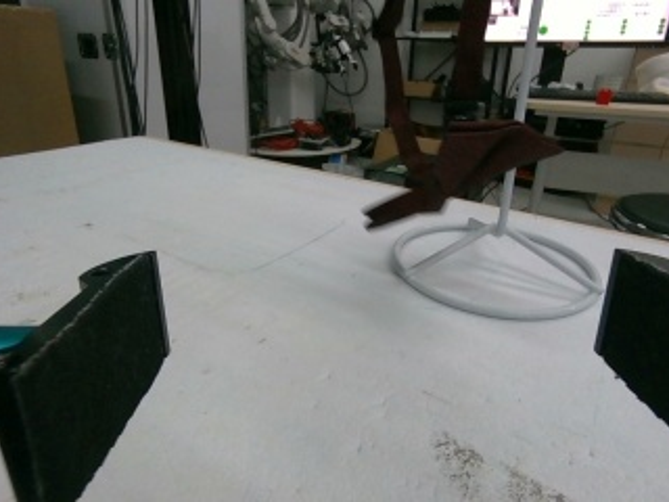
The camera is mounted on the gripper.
**Is the strap located at (458, 157) more in the foreground than pixel (90, 206)?**
yes

**Does pixel (312, 291) appear deeper in the image than pixel (442, 381)?**
yes

**Tell me how far into the scene pixel (72, 454) sits, measured from the camera. Answer in mm. Just the number.**
60

**Nearer to camera: pixel (458, 293), or pixel (469, 364)?**
pixel (469, 364)

